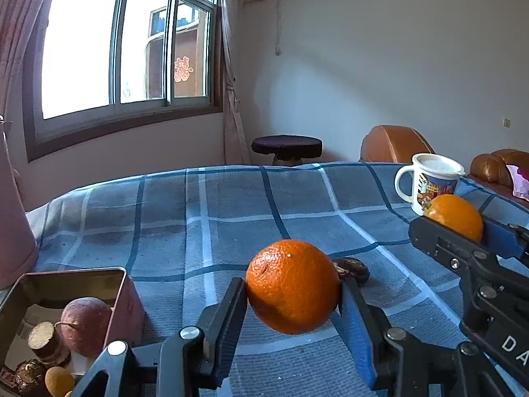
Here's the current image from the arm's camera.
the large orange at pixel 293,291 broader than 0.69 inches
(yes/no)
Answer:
yes
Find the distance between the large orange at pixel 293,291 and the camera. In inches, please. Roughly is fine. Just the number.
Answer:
4
